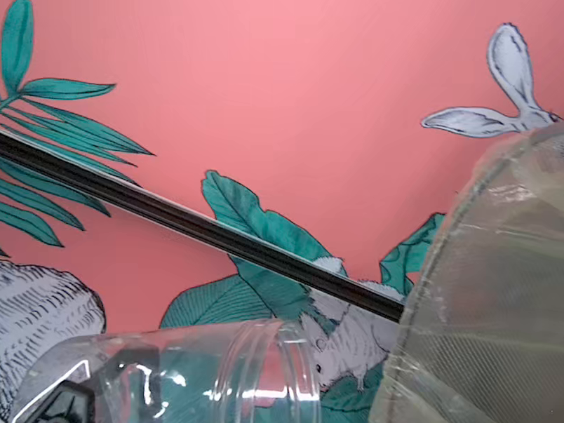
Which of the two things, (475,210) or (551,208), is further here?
(475,210)

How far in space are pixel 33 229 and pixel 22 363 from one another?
214 mm

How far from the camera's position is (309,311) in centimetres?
94.0

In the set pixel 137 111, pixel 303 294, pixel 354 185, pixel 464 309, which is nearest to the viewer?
pixel 464 309

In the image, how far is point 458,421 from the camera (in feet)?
1.108

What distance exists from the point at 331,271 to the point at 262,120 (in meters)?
0.371

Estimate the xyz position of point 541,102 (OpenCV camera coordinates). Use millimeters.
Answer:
(293, -115, 489)

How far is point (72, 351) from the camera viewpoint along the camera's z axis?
0.800 ft

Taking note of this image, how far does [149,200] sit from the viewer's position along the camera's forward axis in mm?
947

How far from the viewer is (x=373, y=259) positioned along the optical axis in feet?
2.846

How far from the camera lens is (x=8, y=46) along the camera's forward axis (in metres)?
0.765

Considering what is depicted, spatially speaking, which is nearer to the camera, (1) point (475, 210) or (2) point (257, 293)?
(1) point (475, 210)

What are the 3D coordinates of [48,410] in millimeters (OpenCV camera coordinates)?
(-96, 79, 220)

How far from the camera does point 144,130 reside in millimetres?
809

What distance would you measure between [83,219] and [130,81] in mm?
307

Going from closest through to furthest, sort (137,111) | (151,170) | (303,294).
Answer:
(137,111) < (151,170) < (303,294)

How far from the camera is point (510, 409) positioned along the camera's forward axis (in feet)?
1.146

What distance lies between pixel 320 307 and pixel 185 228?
0.301 metres

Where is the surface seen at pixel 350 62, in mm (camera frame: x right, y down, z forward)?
(85, -167, 556)

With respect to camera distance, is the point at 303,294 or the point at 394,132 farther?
the point at 303,294

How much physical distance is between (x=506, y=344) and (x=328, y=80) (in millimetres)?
362

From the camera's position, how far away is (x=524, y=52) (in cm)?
45.6

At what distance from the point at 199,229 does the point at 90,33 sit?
38.3 cm
